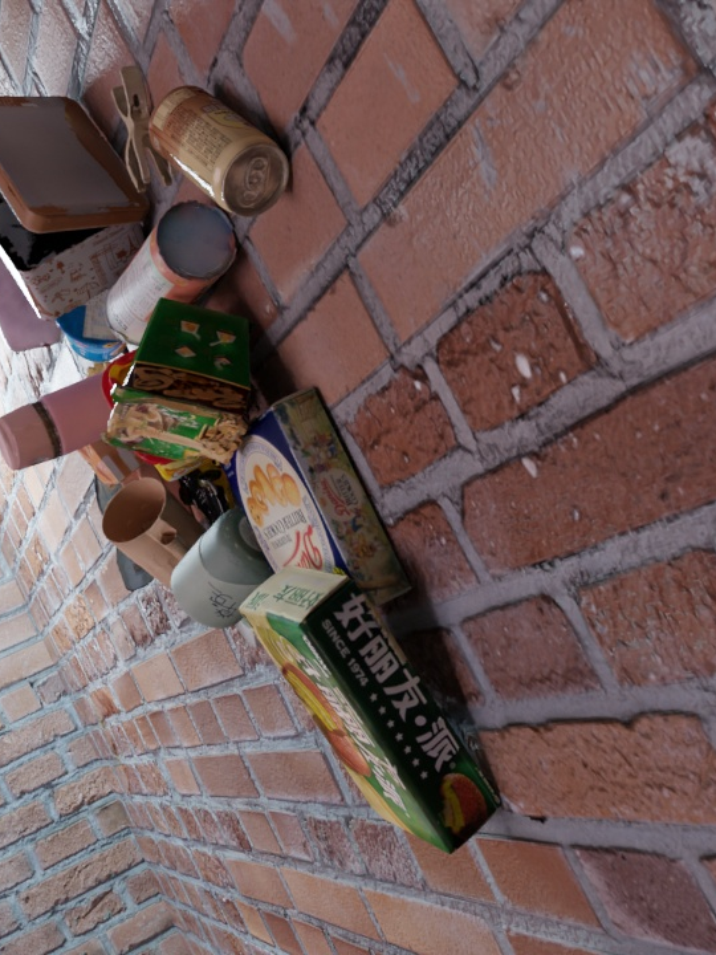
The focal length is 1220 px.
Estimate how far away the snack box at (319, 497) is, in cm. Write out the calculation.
Edge pixels: (281, 399), (382, 605)
Actual size across the line of sight ≈ 19.6 cm
Size in the image = sqrt((382 - 281)^2 + (605 - 399)^2) = 229 px
Distance from the camera = focal length * actual size / size in the image = 1220 * 19.6 / 229 = 104.4 cm
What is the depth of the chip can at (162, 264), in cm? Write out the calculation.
Edge pixels: (226, 214), (109, 330)
Actual size across the line of sight ≈ 14.6 cm
Size in the image = sqrt((226 - 109)^2 + (330 - 214)^2) = 165 px
Distance from the camera = focal length * actual size / size in the image = 1220 * 14.6 / 165 = 108.0 cm
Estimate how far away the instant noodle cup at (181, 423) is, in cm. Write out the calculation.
Edge pixels: (103, 373), (238, 448)
Actual size across the line of sight ≈ 14.6 cm
Size in the image = sqrt((238 - 103)^2 + (448 - 373)^2) = 154 px
Distance from the camera = focal length * actual size / size in the image = 1220 * 14.6 / 154 = 115.7 cm
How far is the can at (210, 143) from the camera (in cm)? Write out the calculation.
Edge pixels: (158, 105), (280, 198)
Actual size across the line of sight ≈ 11.2 cm
Size in the image = sqrt((280 - 158)^2 + (198 - 105)^2) = 153 px
Distance from the camera = focal length * actual size / size in the image = 1220 * 11.2 / 153 = 89.3 cm
